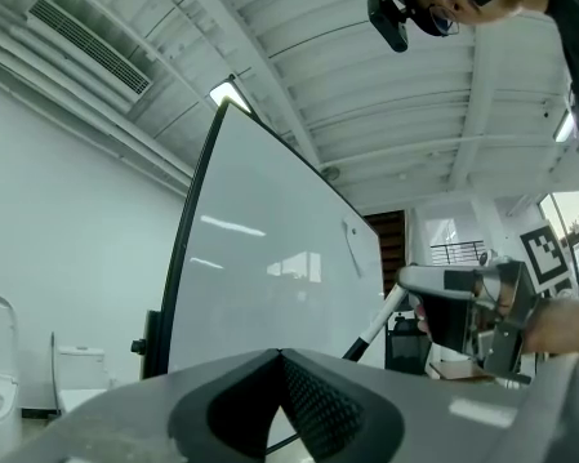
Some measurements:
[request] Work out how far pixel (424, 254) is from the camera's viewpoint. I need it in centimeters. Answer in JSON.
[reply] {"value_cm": 222.3}
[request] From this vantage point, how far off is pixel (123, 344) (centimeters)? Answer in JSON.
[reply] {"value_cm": 127.6}
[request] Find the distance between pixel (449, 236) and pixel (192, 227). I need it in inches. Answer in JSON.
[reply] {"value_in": 238.6}
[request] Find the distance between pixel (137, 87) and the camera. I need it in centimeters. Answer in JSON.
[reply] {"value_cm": 108.2}
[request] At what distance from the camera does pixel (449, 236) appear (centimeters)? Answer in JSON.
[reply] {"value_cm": 446.8}
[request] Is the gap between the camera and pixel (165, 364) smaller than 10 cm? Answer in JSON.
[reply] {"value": false}
